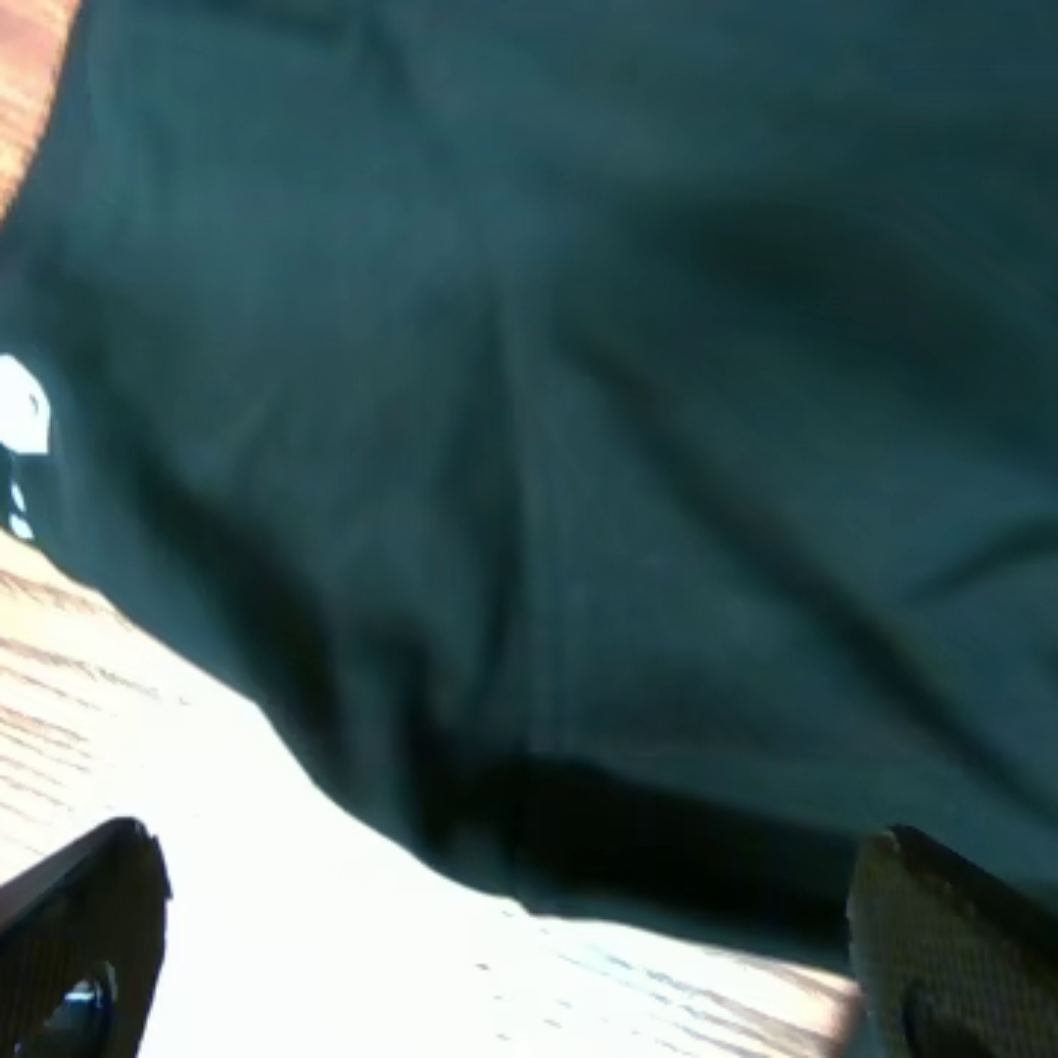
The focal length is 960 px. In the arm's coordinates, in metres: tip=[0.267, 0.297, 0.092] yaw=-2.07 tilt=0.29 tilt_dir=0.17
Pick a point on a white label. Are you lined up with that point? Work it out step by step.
White label: at (4, 404)
Going straight down, the gripper lands at: (597, 603)
Gap right in the picture: about -0.132 m
Gap up in the picture: about 0.036 m
Picture right, in the arm's axes = (cos(yaw), sin(yaw)) = (cos(-2.07), sin(-2.07)) = (-0.479, -0.878)
Picture up, in the arm's axes = (-sin(yaw), cos(yaw)) = (0.878, -0.479)
Move = gap right * picture right + gap up * picture up = -0.132 * (-0.479, -0.878) + 0.036 * (0.878, -0.479) = (0.095, 0.099) m
Target = tip + move = (0.267, 0.297) + (0.095, 0.099) = (0.362, 0.396) m
Length of the move = sqrt(0.095^2 + 0.099^2) = 0.137 m
Lined up (within 0.02 m)? 0.137 >= 0.02, so no
